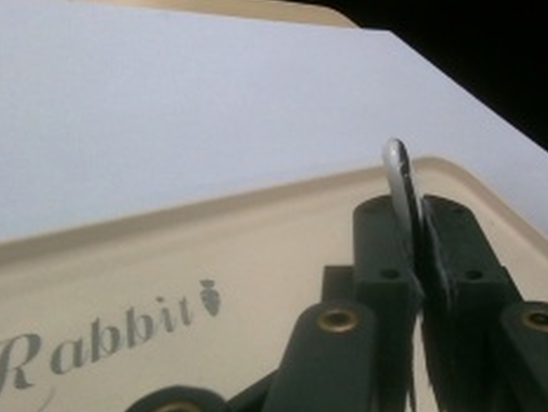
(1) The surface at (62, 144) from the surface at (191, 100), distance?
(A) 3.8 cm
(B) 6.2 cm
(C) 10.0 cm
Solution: C
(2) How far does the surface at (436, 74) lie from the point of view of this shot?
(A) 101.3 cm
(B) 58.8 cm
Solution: B
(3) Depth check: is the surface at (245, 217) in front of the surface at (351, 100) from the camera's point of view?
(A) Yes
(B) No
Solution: A
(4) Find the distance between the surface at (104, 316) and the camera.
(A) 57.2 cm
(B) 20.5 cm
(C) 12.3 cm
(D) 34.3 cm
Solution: B
